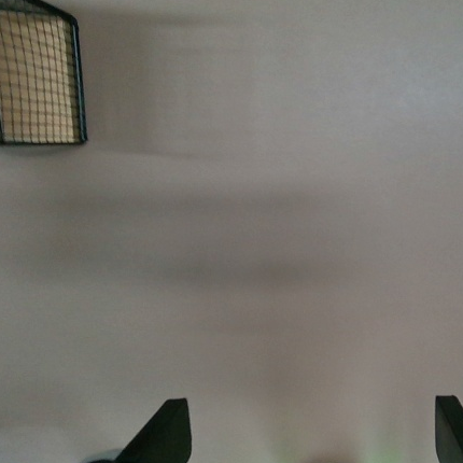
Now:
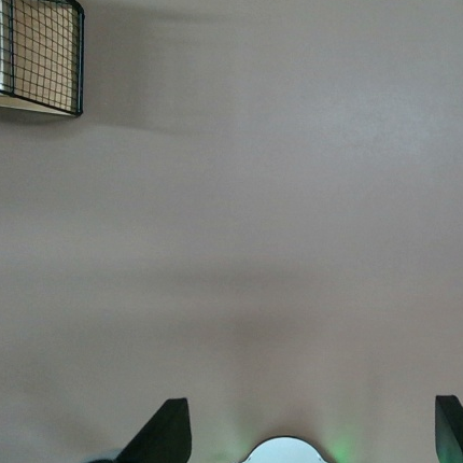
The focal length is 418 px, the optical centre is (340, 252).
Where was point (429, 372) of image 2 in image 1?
out of view
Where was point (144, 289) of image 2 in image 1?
[170, 325]
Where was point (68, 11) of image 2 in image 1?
[58, 26]
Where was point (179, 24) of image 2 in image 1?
[185, 29]
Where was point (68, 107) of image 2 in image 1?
[70, 138]
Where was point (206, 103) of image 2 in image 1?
[222, 122]
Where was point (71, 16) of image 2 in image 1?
[62, 32]
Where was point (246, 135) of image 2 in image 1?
[269, 155]
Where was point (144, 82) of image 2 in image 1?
[151, 101]
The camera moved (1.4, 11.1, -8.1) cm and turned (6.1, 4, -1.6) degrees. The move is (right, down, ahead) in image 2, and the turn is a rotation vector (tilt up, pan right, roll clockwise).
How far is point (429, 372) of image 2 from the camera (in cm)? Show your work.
In image 1: out of view, so can't triangulate
Estimated depth ≈ 74.1 cm
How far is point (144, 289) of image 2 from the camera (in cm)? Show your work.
In image 1: (170, 325)
Lens distortion: small
With the camera's turn undone = (170, 325) rotated by (-6.1, -4, 1.6) degrees = (127, 370)
Disparity in y = 370 − 289 = 81 px
Pixels from centre = 370 − 252 = 118 px
Depth = (focal length × move down − pixels from centre × move ahead) ÷ disparity = (418 × 11.1 − 118 × (-8.1)) ÷ 81 = (4639.8 − (-955.8)) ÷ 81 = 5595.6 ÷ 81 = 69.1 cm
